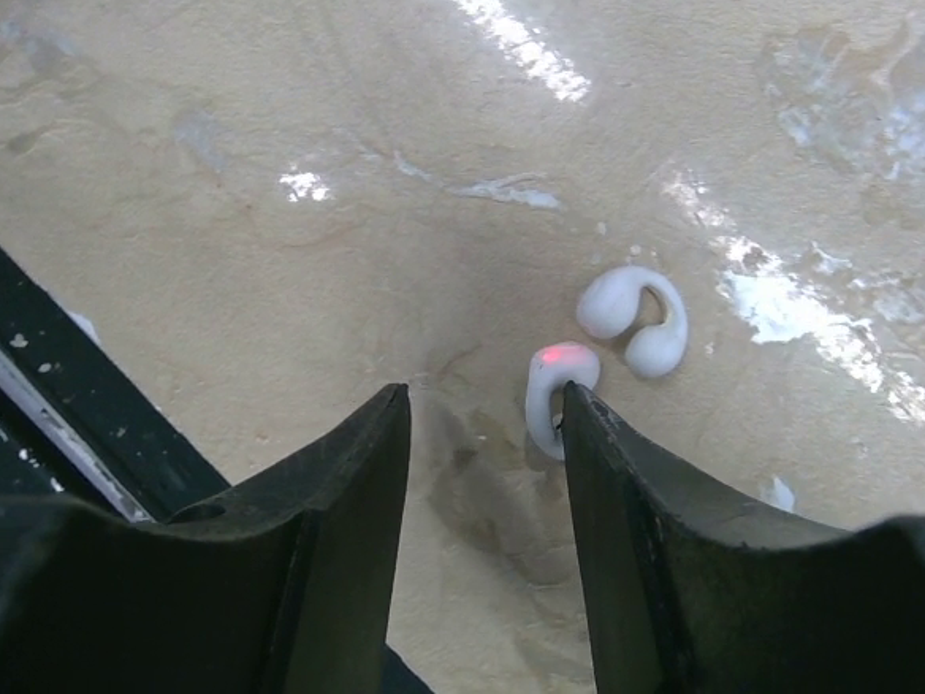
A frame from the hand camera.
**Question:** What left-right shift would put the TCP in line with the white earbud at [610, 305] in mm?
**Answer:** Around 29 millimeters right.

**Question:** How far must the jaws travel forward to reach the level of the white earbud at [610, 305] in mm?
**Answer:** 13 millimeters.

